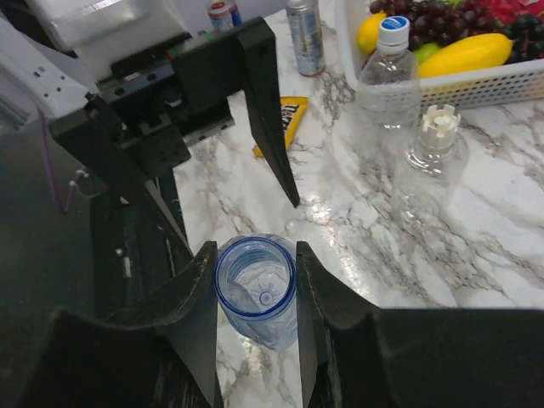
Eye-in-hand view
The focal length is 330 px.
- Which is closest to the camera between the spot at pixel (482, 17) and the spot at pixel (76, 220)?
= spot at pixel (482, 17)
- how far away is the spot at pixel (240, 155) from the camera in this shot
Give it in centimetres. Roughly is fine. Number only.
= 57
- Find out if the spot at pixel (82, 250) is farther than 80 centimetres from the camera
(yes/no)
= No
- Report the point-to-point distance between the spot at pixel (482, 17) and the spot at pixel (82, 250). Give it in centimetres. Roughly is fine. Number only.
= 71
